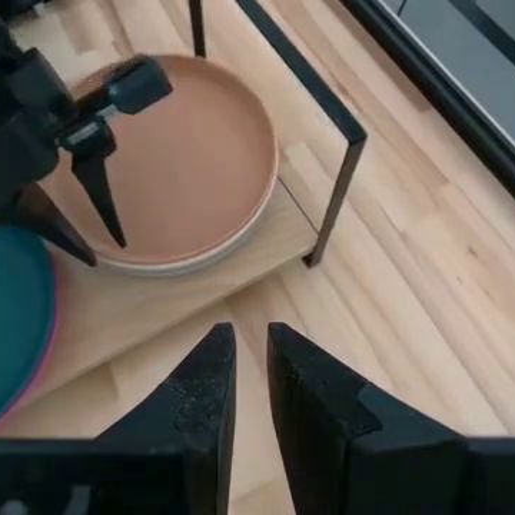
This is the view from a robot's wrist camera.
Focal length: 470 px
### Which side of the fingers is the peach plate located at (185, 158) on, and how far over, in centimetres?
For the peach plate located at (185, 158): 3.3 cm to the left.

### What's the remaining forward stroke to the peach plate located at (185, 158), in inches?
Approx. 11.2 in.

